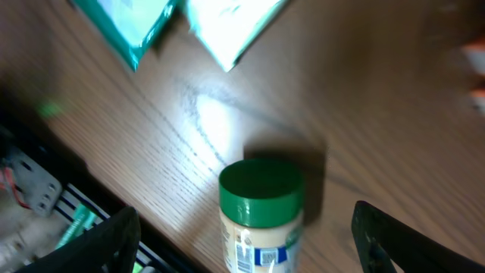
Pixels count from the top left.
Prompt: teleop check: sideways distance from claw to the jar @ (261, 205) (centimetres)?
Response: 1.4 centimetres right

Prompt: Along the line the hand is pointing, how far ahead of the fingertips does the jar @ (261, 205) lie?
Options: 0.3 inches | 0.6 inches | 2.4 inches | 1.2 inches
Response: 2.4 inches

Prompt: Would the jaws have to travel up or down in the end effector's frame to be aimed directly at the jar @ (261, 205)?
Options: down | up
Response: down

